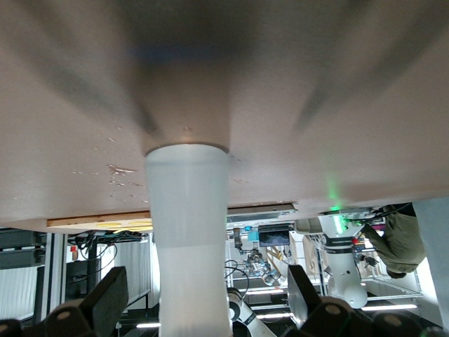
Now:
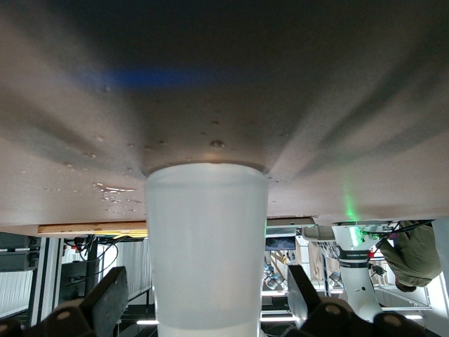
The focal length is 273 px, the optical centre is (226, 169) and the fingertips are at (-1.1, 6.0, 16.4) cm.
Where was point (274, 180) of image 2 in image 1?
[236, 158]
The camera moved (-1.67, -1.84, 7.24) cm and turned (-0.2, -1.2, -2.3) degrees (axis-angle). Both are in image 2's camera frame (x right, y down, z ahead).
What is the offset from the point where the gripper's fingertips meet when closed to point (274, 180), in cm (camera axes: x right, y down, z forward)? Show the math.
Same point in image 1: (236, 158)
Lens distortion: small
With the camera's turn undone = (236, 158) rotated by (0.2, 1.2, 2.3) degrees = (242, 158)
Parallax in x = 242 - 274 = -32 px
Pixels from centre = 242 - 226 = 16 px
Depth = (focal length * move right - pixels from centre * move ahead) / parallax = (273 * (-1.67) - 16 * 7.24) / (-32) = (-455.91 - 115.84) / (-32) = -571.75 / (-32) = 17.9 cm
Right of the camera = (x - centre x) * depth / focal length = (274 - 226) * 17.9 / 273 = 3.1 cm
Down from the camera = (y - centre y) * depth / focal length = (180 - 169) * 17.9 / 273 = 0.7 cm
Offset = (right, down, depth) - fingertips = (3.1, 0.7, 17.9) - (-1.1, 6.0, 16.4) = (4.2, -5.3, 1.5) cm
If I closed now, would that point be between the fingertips? no
